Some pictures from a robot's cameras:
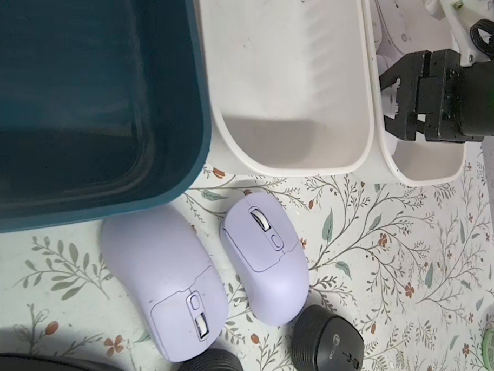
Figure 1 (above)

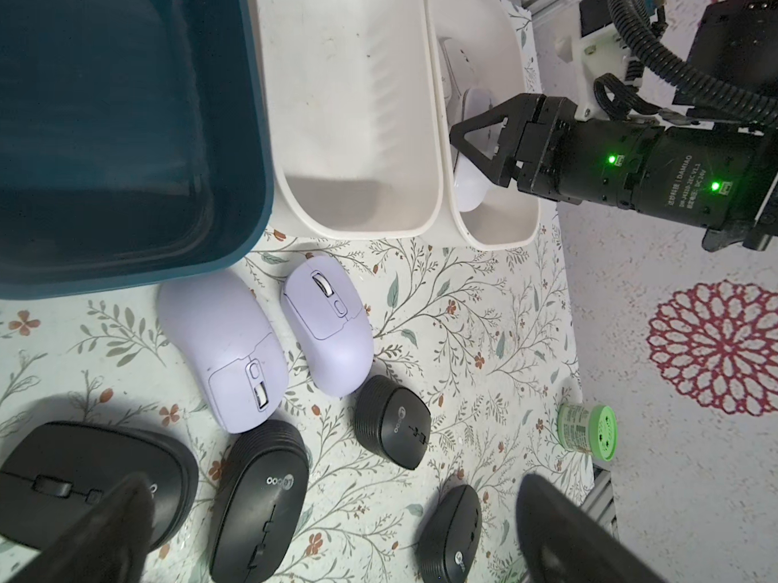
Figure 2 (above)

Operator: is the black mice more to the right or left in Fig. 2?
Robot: left
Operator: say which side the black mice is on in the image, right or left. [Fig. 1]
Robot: right
